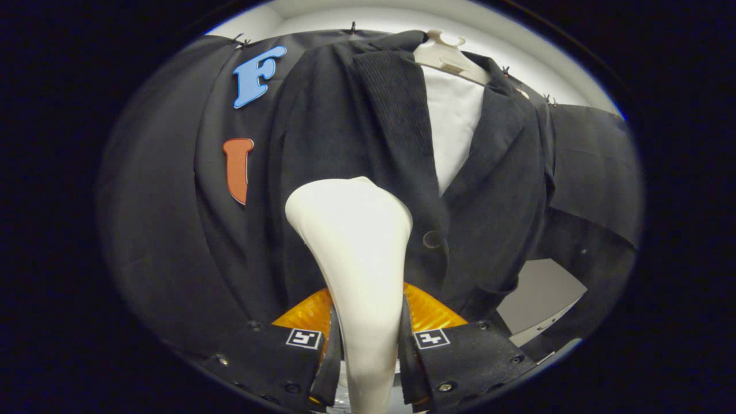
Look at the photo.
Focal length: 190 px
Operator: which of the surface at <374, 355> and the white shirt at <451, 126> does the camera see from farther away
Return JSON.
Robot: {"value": "white shirt at <451, 126>"}
